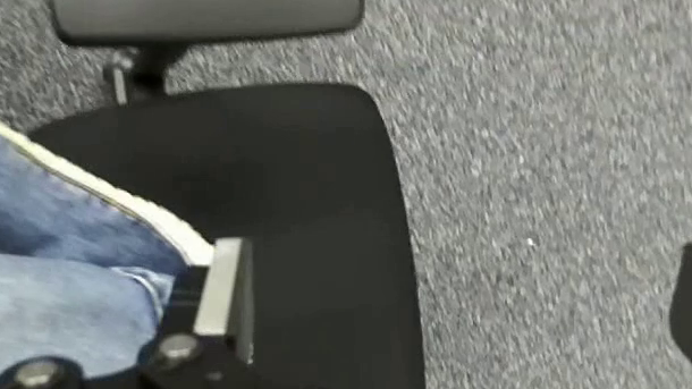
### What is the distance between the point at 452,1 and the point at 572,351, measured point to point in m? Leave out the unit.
0.68

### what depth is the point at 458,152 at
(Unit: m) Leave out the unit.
1.42

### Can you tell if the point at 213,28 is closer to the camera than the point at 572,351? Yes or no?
yes

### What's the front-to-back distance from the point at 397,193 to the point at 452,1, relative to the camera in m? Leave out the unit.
0.52

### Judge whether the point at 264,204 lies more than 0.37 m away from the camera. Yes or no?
yes

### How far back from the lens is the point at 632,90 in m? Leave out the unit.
1.53

